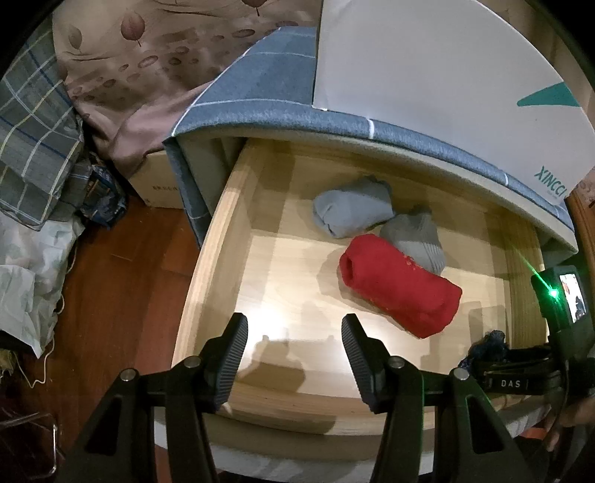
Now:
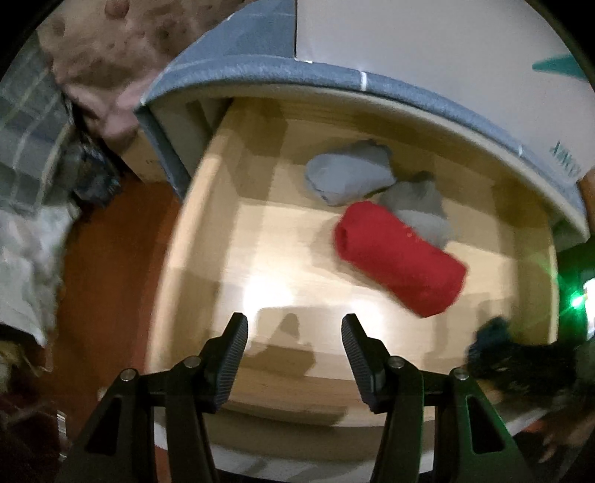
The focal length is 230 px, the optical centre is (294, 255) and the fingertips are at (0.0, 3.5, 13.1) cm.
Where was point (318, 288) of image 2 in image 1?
[324, 313]
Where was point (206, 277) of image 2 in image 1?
[221, 302]
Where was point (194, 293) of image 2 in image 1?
[211, 317]
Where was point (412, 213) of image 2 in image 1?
[411, 244]
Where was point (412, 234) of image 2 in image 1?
[411, 262]
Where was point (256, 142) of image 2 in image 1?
[267, 177]
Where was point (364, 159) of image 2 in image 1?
[367, 195]
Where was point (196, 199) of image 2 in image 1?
[217, 229]
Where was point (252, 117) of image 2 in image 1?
[264, 154]
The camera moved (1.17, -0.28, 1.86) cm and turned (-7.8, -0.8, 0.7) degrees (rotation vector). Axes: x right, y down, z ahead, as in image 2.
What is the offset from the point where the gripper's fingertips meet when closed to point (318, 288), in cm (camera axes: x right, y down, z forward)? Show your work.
Same point in image 1: (324, 313)
Lens distortion: small
Without the rotation = (324, 313) rotated by (7.8, 0.8, -0.7) degrees = (327, 280)
Shift in x = 327 - 318 = 9 px, too small to triangulate
Depth by eye ≈ 20.9 cm
Right of the camera = (x - centre x) × depth / focal length = (318 - 294) × 20.9 / 230 = 2.2 cm
Down from the camera = (y - centre y) × depth / focal length = (288 - 255) × 20.9 / 230 = 3.0 cm
From the fingertips = (right, down, depth) - fingertips = (2.2, 3.0, 20.9) - (0.0, 3.5, 13.1) = (2.2, -0.5, 7.8) cm
Between the fingers? no
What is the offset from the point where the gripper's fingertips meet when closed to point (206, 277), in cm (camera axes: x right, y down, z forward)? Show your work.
Same point in image 1: (221, 302)
Lens distortion: too large to triangulate
Depth by eye ≈ 17.1 cm
Right of the camera ≈ -6.9 cm
Down from the camera ≈ 1.7 cm
From the fingertips = (right, down, depth) - fingertips = (-6.9, 1.7, 17.1) - (0.0, 3.5, 13.1) = (-6.9, -1.8, 4.0) cm
Between the fingers? no
